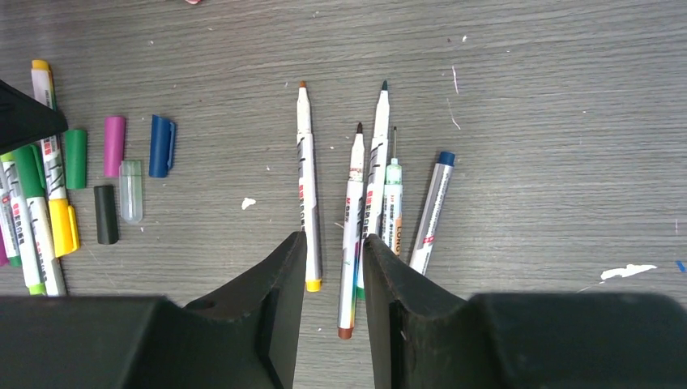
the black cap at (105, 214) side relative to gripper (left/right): left
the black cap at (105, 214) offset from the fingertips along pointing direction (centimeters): 6.6
